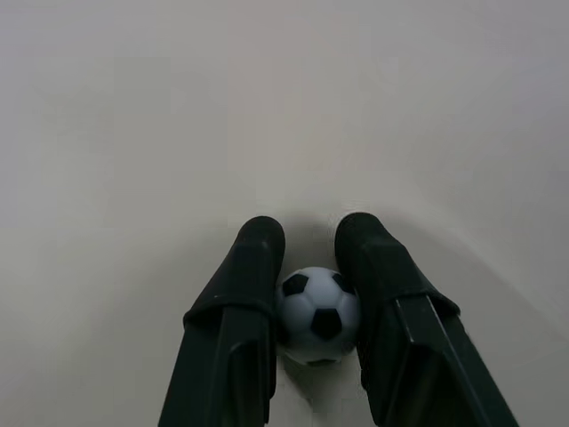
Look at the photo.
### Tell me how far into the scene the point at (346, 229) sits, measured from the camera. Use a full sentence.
The camera sees the point at (346, 229) at a depth of 0.086m.

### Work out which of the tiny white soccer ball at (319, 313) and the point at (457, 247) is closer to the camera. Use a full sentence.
Of the tiny white soccer ball at (319, 313) and the point at (457, 247), the shallower in depth is the tiny white soccer ball at (319, 313).

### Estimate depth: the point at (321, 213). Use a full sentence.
The camera sees the point at (321, 213) at a depth of 0.107m.

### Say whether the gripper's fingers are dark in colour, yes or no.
Yes, they are dark.

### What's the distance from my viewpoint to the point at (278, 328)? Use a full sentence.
The point at (278, 328) is at a depth of 0.076m.

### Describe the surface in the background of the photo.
It is a plain, pale grey or off-white surface.

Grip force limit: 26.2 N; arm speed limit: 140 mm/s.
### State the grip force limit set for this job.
The grip force limit is 26.2 N.

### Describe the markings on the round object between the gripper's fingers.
It has black patches on a white background, like a classic soccer ball.

